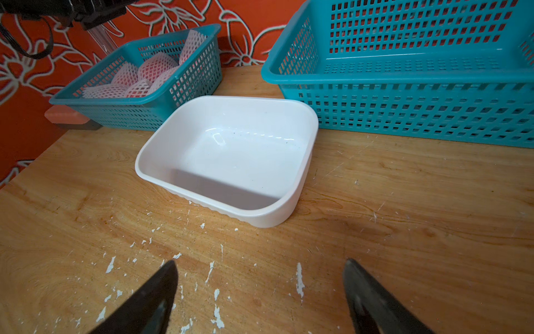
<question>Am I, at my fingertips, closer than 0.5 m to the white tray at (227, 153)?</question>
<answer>yes</answer>
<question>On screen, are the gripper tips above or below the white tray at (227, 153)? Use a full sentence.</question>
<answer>The gripper tips appear below the white tray at (227, 153) in the frame.</answer>
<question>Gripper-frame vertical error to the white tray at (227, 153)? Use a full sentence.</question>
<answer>For the arm to point straight at the white tray at (227, 153), its up/down shift in gripper coordinates is 1.8 in down.</answer>
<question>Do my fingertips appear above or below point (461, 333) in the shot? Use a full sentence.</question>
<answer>The fingertips appear above point (461, 333) in the shot.</answer>
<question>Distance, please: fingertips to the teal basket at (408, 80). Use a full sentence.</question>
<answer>The teal basket at (408, 80) is located 7.8 in from the end effector's fingertips.</answer>
